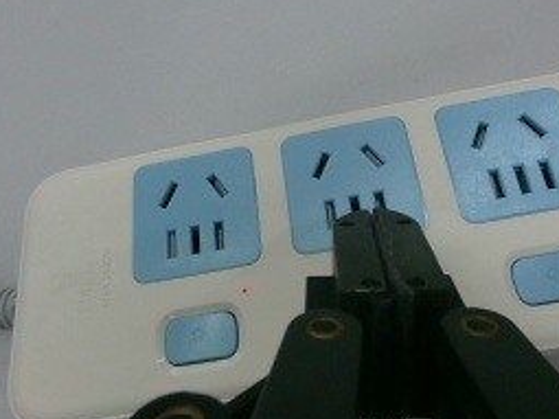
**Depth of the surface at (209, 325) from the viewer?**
115mm

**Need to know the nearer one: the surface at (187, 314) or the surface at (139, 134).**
The surface at (187, 314)

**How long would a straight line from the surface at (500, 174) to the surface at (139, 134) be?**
124mm

